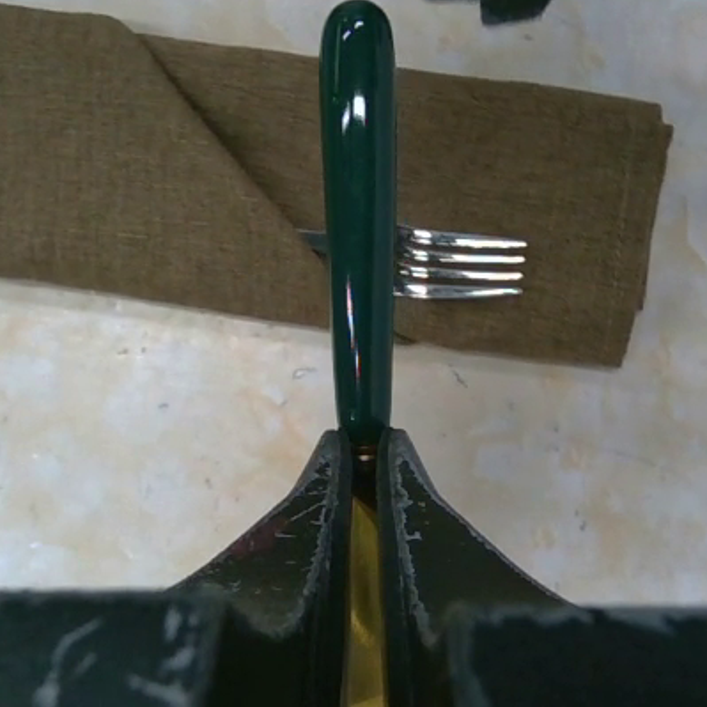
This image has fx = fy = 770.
**Question:** Determine the length of the dark green handle. In cm, please. No need to be exact.
**Answer:** 8cm

**Question:** the dark green handle vs the silver fork, which is further away
**Answer:** the silver fork

